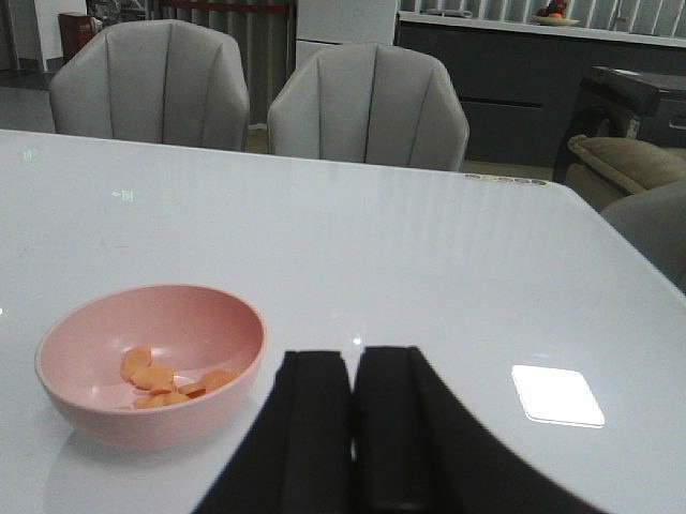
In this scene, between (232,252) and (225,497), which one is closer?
(225,497)

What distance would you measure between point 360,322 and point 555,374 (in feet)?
0.544

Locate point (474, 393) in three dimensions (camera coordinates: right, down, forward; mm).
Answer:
(101, 112, 399)

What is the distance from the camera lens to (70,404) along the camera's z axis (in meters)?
0.283

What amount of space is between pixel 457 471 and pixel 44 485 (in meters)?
0.307

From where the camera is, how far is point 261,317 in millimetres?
373

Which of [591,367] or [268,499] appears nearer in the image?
[268,499]

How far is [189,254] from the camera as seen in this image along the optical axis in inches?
22.31

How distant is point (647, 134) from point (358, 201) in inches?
49.08

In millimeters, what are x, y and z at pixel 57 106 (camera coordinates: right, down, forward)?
(-653, -320, 1233)

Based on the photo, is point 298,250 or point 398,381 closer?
point 398,381

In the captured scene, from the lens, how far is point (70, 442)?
12.86 inches

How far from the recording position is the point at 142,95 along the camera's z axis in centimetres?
132.2

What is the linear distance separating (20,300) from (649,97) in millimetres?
1720

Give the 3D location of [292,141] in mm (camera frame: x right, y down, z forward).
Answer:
(-112, -243, 1246)

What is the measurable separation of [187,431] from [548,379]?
0.283 meters

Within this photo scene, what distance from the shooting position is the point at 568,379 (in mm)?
426

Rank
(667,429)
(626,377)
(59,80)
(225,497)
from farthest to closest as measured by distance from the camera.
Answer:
(59,80), (626,377), (667,429), (225,497)

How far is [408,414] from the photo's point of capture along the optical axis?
0.308 feet

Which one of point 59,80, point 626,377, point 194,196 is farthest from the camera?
point 59,80

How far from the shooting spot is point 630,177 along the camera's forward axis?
133.1cm

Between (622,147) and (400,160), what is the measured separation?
63.8cm

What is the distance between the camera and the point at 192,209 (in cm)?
67.6
